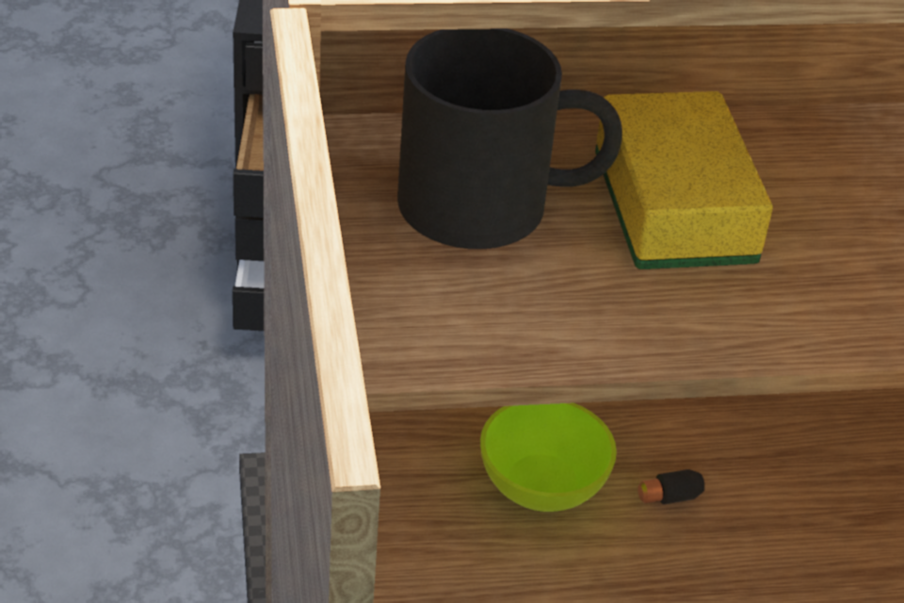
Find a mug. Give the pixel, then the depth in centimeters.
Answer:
[487, 153], 89.3 centimeters

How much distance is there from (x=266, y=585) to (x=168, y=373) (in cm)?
154.3

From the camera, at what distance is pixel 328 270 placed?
0.576m

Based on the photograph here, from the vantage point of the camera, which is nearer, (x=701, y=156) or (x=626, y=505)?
(x=701, y=156)

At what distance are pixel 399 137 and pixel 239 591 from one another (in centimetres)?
156.3

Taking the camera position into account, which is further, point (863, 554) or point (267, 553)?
point (267, 553)

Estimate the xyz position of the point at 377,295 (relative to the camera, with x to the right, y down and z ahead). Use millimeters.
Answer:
(-39, -3, 902)

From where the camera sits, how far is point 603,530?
1086mm

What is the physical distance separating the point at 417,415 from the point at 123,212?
2.009 m

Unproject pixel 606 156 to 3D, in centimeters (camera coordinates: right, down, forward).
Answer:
(8.3, -7.8, 93.6)

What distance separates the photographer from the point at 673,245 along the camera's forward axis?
0.923 m

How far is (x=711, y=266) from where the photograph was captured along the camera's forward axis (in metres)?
0.937

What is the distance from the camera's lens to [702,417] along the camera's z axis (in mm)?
1166

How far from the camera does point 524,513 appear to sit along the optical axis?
1092mm

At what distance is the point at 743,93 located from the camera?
3.435ft

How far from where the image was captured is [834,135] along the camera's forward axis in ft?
3.402

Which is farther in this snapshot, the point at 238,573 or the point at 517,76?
the point at 238,573

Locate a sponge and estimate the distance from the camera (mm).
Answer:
[685,183], 925 mm

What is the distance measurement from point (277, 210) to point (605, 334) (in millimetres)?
240
